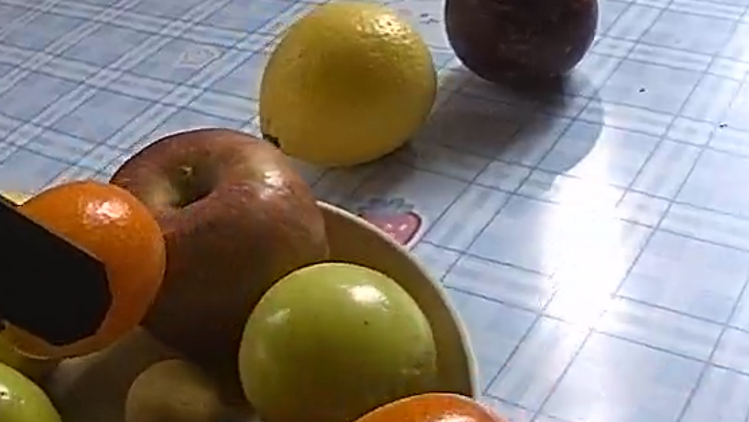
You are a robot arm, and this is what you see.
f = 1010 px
[request] If a second camera were placed far out along the first camera's view direction, facing back at it, which object would it see as closer, the green apple @ x=340, y=343 or the yellow lemon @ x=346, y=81?
[reply] the yellow lemon
[request] After mirroring the image left-to-right, would the yellow lemon sit to the right or left of the red apple @ x=226, y=197?
[reply] left
[request] If the green apple @ x=340, y=343 were picked up and set down right beside the yellow lemon, would it have moved mostly toward the camera or away from the camera?
[reply] away from the camera
[request] In standard pixel coordinates, does the red apple @ x=226, y=197 have a smaller x-coordinate than the green apple @ x=340, y=343?
[reply] yes
[request] If the image were displayed upside down on a monitor, which of the red apple @ x=226, y=197 or the yellow lemon would a viewer see further up the screen?
[reply] the red apple
